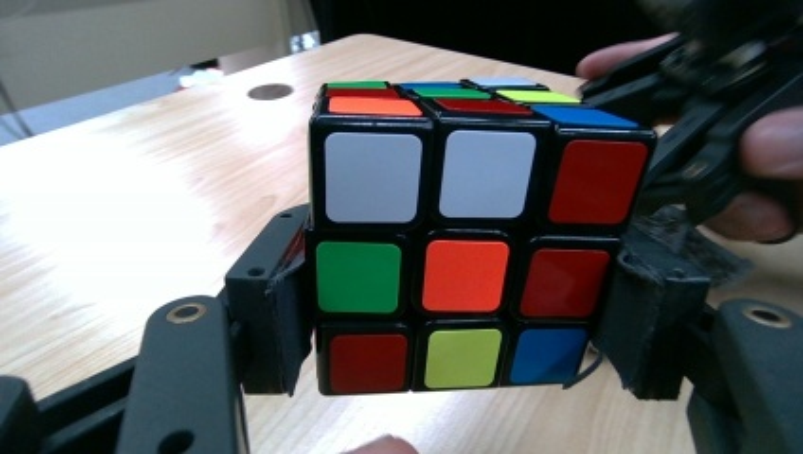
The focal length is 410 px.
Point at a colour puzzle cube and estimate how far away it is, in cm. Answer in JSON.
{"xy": [476, 173], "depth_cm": 7.2}
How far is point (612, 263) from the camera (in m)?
0.08
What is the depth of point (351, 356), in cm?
8.3
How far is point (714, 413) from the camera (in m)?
0.06
